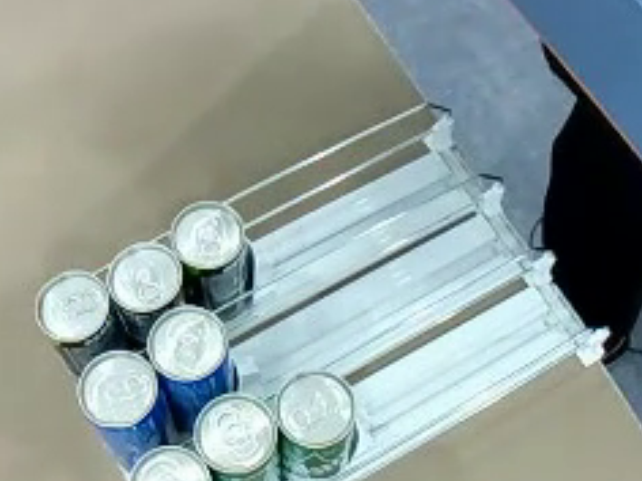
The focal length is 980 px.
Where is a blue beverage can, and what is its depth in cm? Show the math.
Pixel: (121, 384)
Opposite edges: (95, 425), (156, 383)
Span in the image = sqrt((156 - 95)**2 + (425 - 383)**2) = 74 px
Actual span ~ 4.7 cm
Depth = focal length * actual span / span in the image = 980 * 4.7 / 74 = 62.2 cm
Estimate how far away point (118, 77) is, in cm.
85.2
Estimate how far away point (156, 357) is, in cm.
61.3
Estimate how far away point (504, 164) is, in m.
1.892
